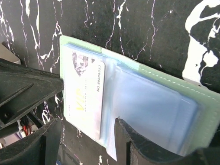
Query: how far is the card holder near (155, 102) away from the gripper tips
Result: about 5.5cm
